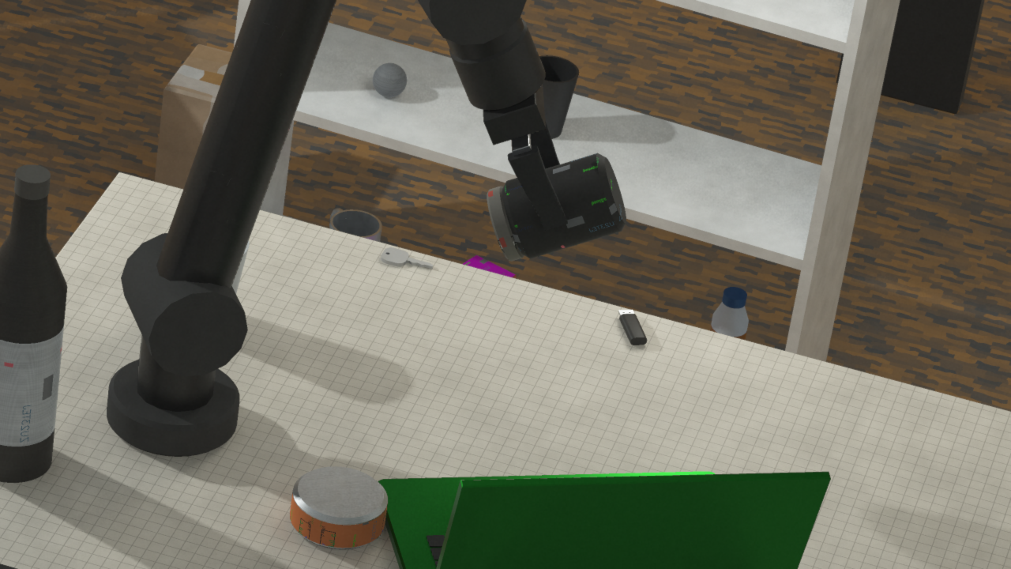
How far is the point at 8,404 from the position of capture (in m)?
3.813

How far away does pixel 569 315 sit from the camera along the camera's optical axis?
13.795 ft

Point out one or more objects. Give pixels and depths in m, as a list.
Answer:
- plug [632,327]: 4.185 m
- can [338,507]: 3.832 m

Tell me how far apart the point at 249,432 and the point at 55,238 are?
1.686m

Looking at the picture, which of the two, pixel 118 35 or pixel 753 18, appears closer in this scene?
pixel 753 18

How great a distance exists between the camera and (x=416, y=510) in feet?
12.738

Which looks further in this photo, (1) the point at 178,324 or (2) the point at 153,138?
(2) the point at 153,138

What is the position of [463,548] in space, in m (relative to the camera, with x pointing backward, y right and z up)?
(-3.662, -0.036, -0.223)

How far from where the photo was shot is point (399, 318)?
4.162m

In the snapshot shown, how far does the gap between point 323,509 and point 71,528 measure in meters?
0.222

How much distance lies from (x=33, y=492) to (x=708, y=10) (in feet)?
4.852

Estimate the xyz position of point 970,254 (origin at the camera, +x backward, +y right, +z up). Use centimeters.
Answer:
(-586.8, 62.9, 4.0)

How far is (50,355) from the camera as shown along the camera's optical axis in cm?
380.2

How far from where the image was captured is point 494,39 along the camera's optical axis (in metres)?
3.835

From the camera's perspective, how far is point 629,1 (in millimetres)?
6337

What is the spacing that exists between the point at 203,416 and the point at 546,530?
413 mm

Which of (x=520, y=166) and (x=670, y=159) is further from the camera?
(x=670, y=159)

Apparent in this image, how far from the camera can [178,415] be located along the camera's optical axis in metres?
3.919
